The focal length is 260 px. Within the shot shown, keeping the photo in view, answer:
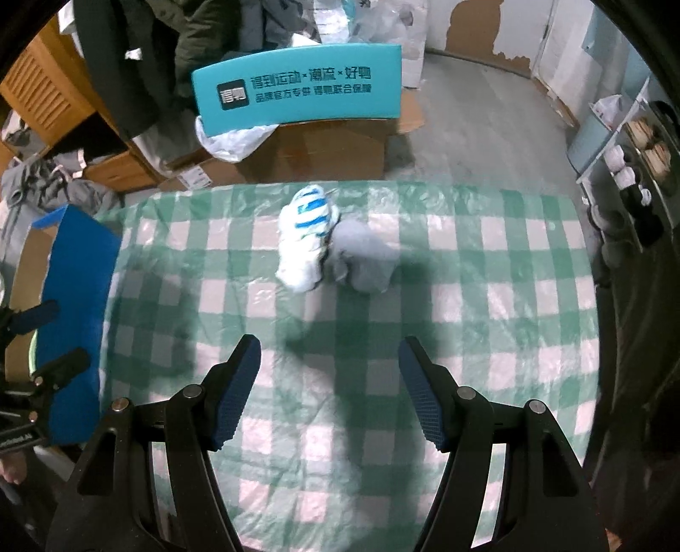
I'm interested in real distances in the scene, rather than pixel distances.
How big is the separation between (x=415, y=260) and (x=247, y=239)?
17.3 centimetres

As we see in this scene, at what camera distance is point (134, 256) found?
265 millimetres

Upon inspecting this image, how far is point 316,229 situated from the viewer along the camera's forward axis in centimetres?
21.4

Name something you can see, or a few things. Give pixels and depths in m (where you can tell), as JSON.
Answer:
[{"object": "teal-lidded cardboard box", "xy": [297, 91], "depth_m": 0.339}, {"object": "green checked tablecloth", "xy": [467, 297], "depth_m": 0.227}, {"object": "blue box wall", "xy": [76, 306]}]

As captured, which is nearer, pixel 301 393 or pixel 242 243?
pixel 301 393

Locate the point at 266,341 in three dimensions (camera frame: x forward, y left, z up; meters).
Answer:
(0.241, 0.060, -0.064)

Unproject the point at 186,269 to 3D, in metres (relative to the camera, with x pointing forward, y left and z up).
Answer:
(0.264, 0.160, 0.005)

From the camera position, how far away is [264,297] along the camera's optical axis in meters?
0.252

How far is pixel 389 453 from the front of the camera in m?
0.193

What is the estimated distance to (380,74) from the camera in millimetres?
311

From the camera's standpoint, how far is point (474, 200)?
236 millimetres

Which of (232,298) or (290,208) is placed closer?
(290,208)

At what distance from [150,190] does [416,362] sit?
1.087 meters

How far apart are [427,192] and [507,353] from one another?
18.0cm

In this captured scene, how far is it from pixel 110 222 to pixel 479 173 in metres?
0.930

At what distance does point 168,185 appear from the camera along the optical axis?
61.2cm

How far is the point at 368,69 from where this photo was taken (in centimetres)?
30.7

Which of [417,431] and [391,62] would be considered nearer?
[417,431]
